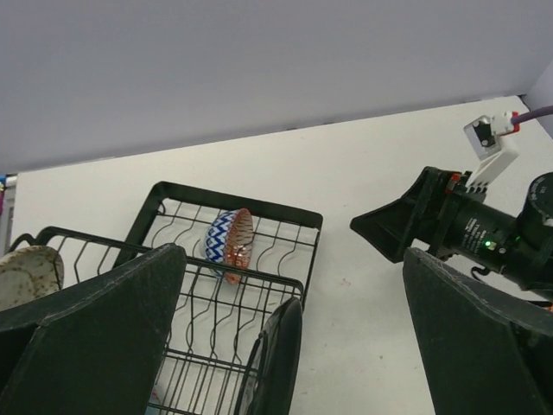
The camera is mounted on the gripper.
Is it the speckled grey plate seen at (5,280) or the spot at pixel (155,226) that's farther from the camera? The spot at pixel (155,226) is the farther one.
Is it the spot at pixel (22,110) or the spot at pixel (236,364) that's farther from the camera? The spot at pixel (22,110) is the farther one.
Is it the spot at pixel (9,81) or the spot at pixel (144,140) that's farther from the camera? The spot at pixel (144,140) is the farther one.
